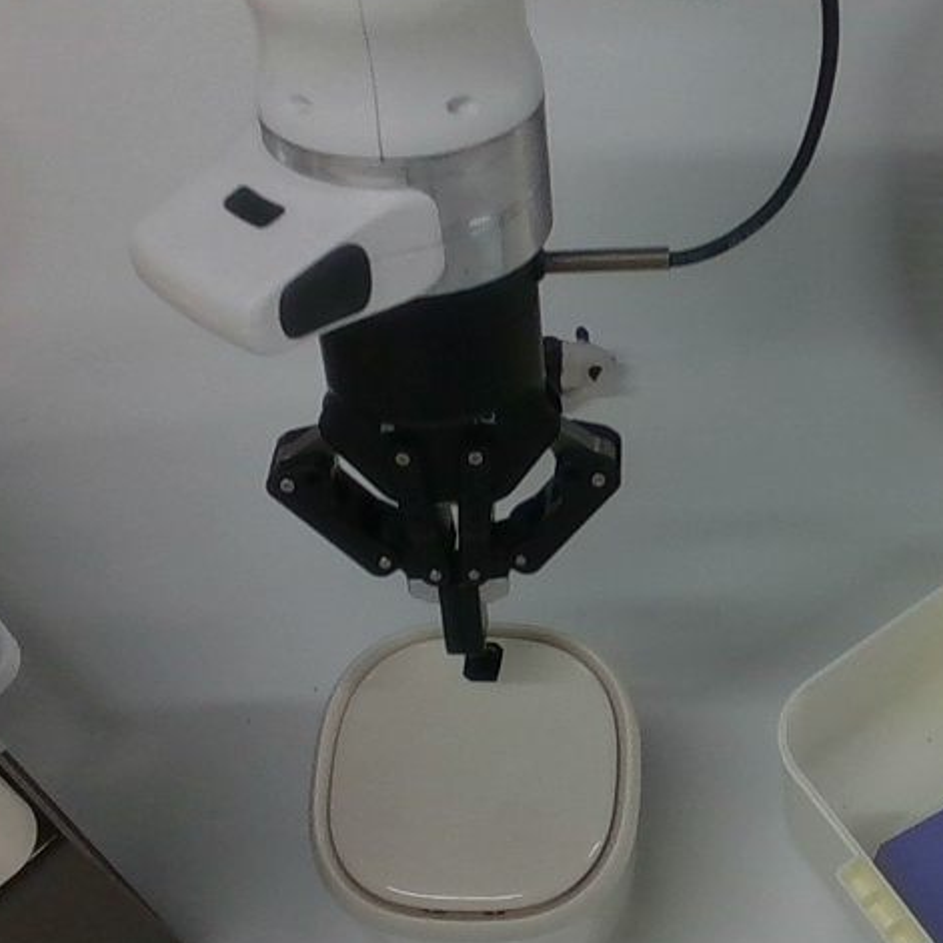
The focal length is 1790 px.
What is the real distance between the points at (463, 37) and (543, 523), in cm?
19.8
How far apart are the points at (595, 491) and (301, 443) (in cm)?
10.6
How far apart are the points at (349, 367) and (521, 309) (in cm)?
5.9
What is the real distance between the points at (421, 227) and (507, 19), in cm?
6.5
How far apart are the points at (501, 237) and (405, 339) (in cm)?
4.7
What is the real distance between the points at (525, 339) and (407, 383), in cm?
4.3
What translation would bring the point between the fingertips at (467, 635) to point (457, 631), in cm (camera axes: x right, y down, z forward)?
-0.2, -0.2, -1.3
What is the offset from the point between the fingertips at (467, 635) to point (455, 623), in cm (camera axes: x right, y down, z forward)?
-0.2, -0.6, -2.0
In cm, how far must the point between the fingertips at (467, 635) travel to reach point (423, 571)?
4.8
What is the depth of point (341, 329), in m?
0.573
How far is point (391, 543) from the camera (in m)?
0.658
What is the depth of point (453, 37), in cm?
50.0
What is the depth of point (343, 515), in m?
0.642
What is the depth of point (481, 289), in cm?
57.4
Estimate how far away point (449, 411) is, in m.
0.583
